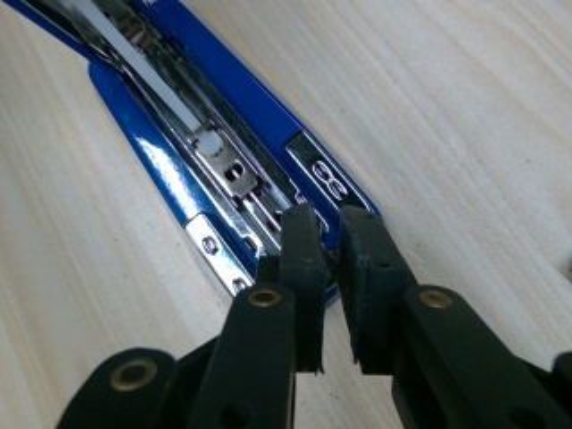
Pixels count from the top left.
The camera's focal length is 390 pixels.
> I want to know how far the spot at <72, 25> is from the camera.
Approx. 11.6 cm.
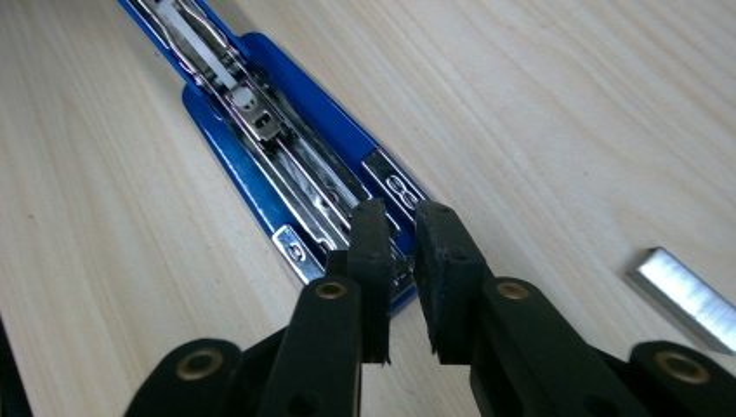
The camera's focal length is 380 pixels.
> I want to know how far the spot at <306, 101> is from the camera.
Approx. 15.7 cm.
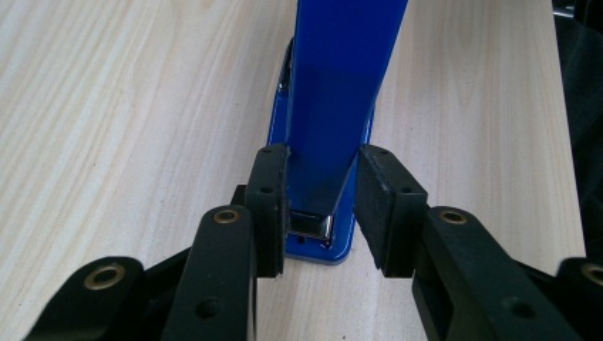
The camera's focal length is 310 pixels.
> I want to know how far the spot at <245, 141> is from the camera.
Approx. 17.4 cm.
